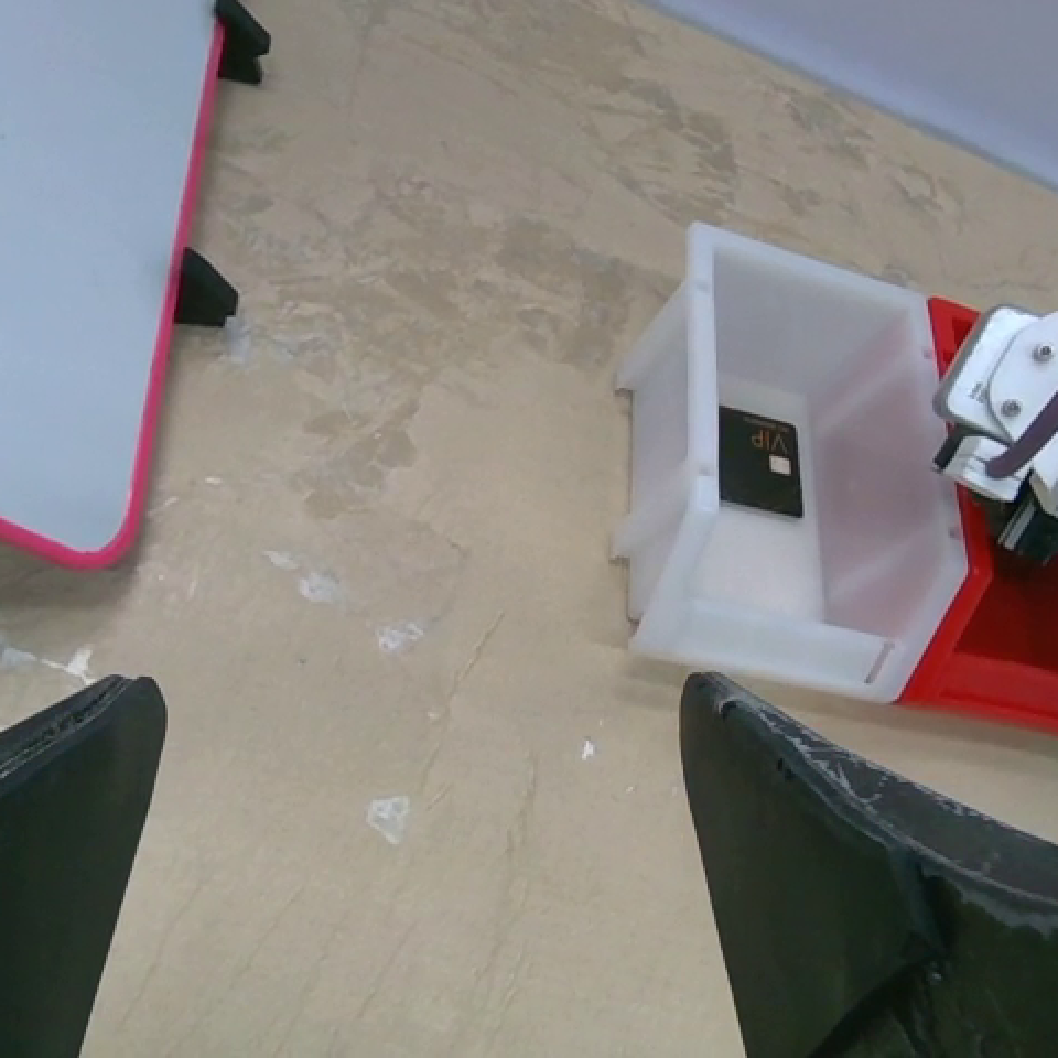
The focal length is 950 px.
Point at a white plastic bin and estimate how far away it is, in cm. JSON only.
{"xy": [840, 353], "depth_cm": 45.3}
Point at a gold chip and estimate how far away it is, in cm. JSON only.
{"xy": [783, 466], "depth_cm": 46.0}
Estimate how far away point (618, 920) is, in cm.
35.2
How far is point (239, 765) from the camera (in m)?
0.336
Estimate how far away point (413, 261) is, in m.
0.453
